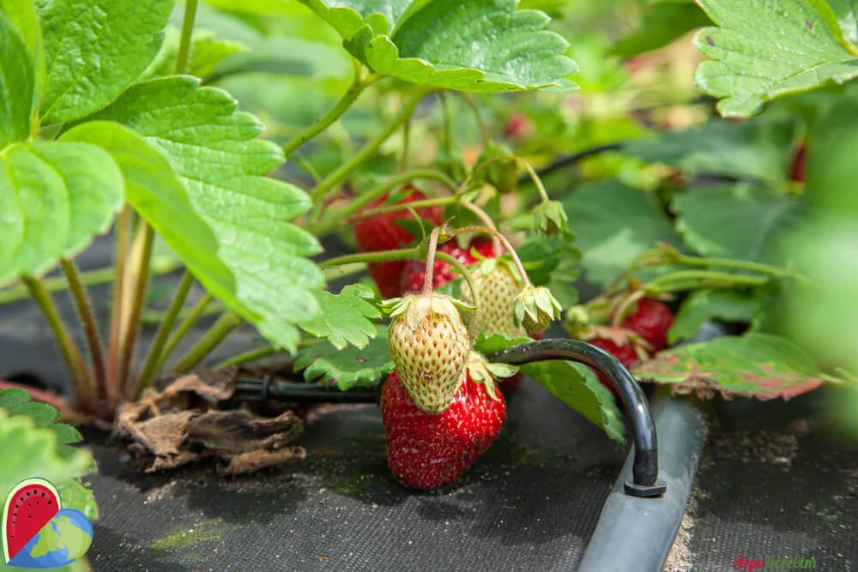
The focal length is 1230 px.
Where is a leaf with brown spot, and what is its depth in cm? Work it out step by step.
Location: (735, 368)
Endpoints: (632, 368), (821, 371)
Size in the image = √((821 − 632)² + (371 − 368)²) = 189 px
True size ≈ 6.2 cm
Distance from the camera = focal length × true size ÷ size in the image = 1230 × 6.2 ÷ 189 = 40.3 cm
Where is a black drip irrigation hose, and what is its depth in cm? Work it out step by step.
Location: (511, 357)
Endpoints: (237, 381), (649, 412)
Size in the image = √((649 − 237)² + (412 − 381)²) = 413 px
True size ≈ 11.8 cm
Distance from the camera = focal length × true size ÷ size in the image = 1230 × 11.8 ÷ 413 = 35.1 cm
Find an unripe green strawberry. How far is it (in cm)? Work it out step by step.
Location: (428, 348)
Endpoints: (420, 294), (438, 412)
Size in the image = √((438 − 420)² + (412 − 294)²) = 119 px
True size ≈ 3.4 cm
Distance from the camera = focal length × true size ÷ size in the image = 1230 × 3.4 ÷ 119 = 35.1 cm
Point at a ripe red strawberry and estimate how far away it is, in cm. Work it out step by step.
Location: (438, 433)
Endpoints: (387, 449), (505, 411)
Size in the image = √((505 − 387)² + (449 − 411)²) = 124 px
True size ≈ 3.7 cm
Distance from the camera = focal length × true size ÷ size in the image = 1230 × 3.7 ÷ 124 = 36.7 cm
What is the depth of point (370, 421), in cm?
41.8
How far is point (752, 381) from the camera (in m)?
0.397
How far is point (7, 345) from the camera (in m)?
0.520
